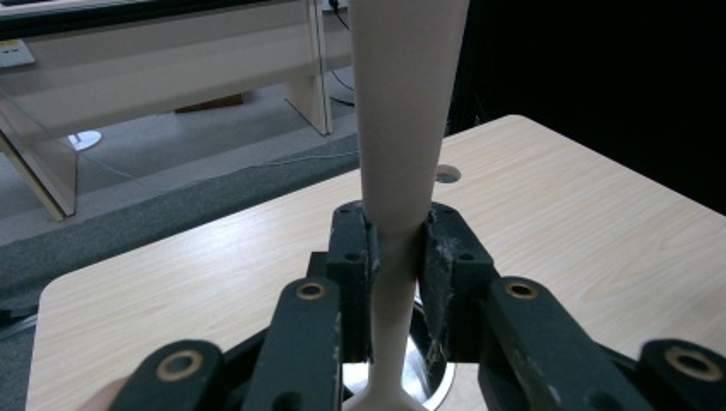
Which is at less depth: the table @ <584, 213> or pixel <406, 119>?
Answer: Pixel <406, 119> is the nearer one.
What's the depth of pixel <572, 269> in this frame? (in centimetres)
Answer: Estimated at 41.5 centimetres.
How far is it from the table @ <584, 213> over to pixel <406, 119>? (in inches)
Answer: Best guess: 19.3 inches.
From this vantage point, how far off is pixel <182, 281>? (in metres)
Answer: About 0.422 metres from the camera.
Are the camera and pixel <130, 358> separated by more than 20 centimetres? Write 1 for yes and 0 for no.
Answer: 1
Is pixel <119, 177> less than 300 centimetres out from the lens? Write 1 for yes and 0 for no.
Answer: 1
